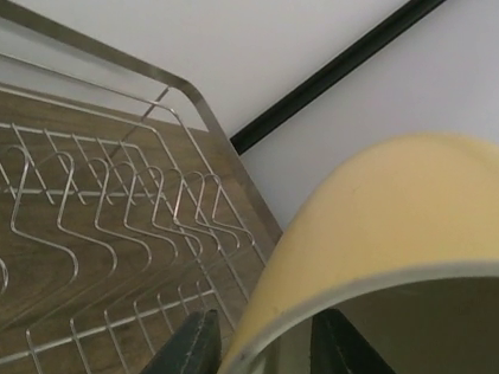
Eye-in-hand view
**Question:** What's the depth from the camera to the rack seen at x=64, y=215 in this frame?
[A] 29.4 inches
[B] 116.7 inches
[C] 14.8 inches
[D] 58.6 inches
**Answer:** C

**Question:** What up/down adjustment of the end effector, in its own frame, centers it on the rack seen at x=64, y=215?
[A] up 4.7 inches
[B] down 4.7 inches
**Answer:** B

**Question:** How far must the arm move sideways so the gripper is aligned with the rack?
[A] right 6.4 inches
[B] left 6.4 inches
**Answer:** B

